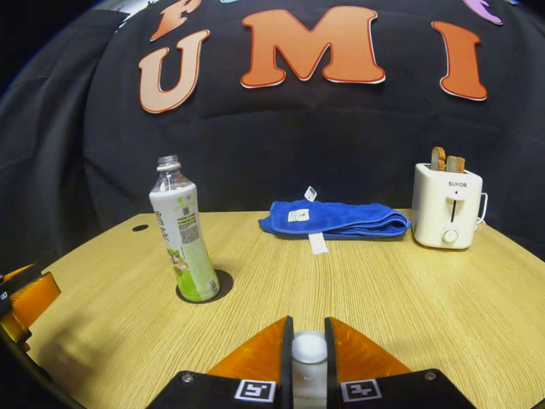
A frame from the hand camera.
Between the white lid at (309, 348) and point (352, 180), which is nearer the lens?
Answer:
That would be the white lid at (309, 348).
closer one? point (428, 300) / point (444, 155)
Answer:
Point (428, 300), I think.
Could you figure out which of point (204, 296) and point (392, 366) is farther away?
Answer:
Point (204, 296) is the more distant one.
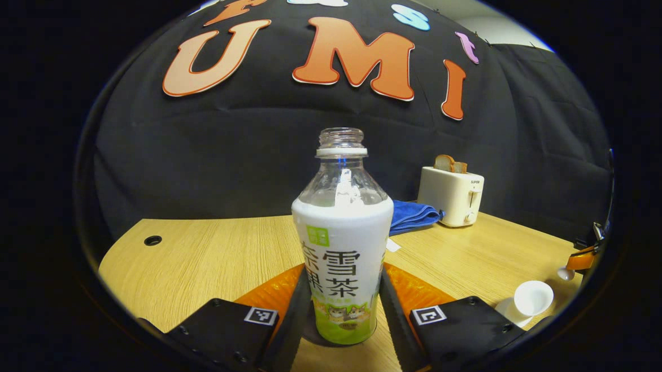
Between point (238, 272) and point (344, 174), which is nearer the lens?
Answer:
That would be point (344, 174).
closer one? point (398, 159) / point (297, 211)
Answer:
Point (297, 211), I think.
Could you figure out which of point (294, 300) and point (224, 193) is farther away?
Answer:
Point (224, 193) is the more distant one.
